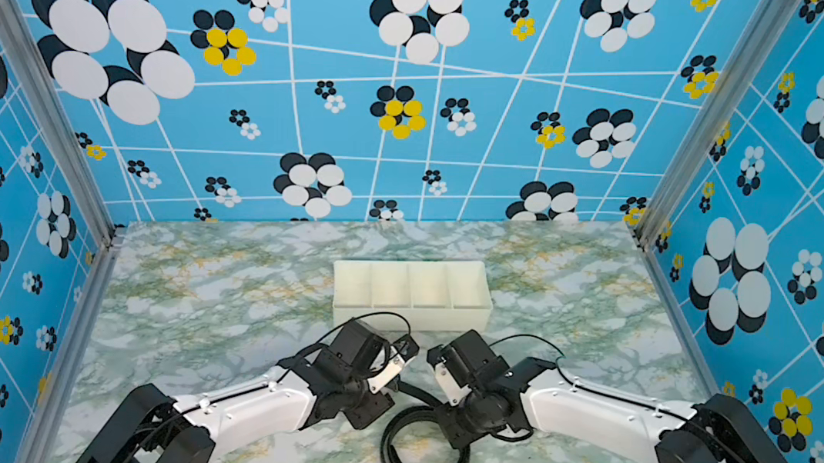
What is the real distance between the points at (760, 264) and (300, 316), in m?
0.795
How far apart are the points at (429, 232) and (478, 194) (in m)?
0.130
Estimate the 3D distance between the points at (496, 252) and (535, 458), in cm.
44.6
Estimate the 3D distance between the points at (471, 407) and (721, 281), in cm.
60.8
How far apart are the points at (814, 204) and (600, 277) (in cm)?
37.8
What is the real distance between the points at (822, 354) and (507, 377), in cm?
51.5
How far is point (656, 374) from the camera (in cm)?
100.8
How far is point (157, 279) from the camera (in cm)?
115.3
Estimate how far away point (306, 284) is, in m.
1.144
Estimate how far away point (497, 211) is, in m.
1.245
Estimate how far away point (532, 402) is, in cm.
63.4
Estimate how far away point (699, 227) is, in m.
1.072
